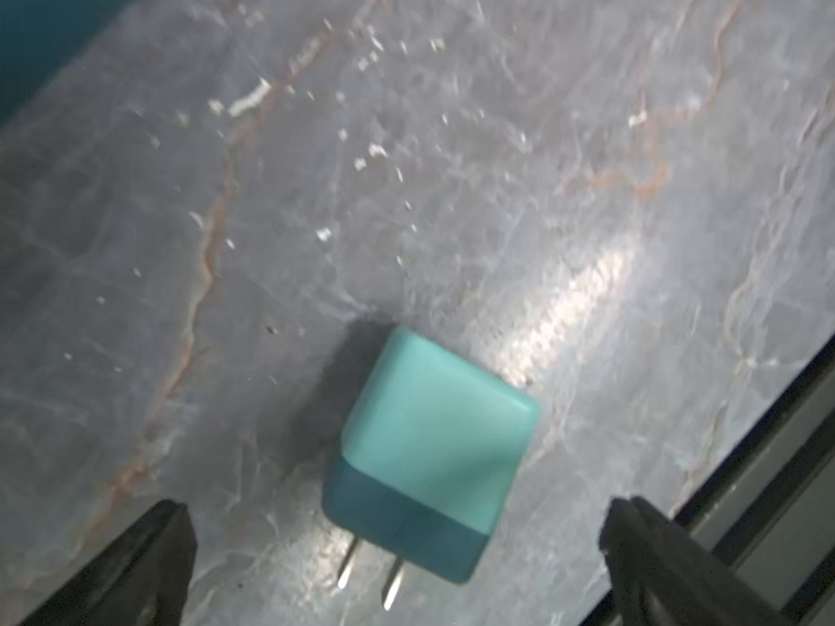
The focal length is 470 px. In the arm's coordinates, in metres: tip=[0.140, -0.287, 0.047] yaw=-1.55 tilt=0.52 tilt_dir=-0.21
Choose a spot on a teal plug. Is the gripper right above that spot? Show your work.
Teal plug: pixel (436, 436)
Going straight down, the gripper lands at: (390, 490)
Gap right in the picture ≈ 0.011 m
Gap up in the picture ≈ 0.011 m
Picture right, in the arm's axes = (cos(yaw), sin(yaw)) = (cos(-1.55), sin(-1.55)) = (0.021, -1.000)
Picture up, in the arm's axes = (-sin(yaw), cos(yaw)) = (1.000, 0.021)
Move = gap right × picture right + gap up × picture up = 0.011 × (0.021, -1.000) + 0.011 × (1.000, 0.021) = (0.011, -0.011) m
Goal = tip + move = (0.140, -0.287) + (0.011, -0.011) = (0.151, -0.298) m
Distance to move = √(0.011² + (-0.011)²) = 0.016 m
Lined up (within 0.02 m)? 0.016 < 0.02, so yes
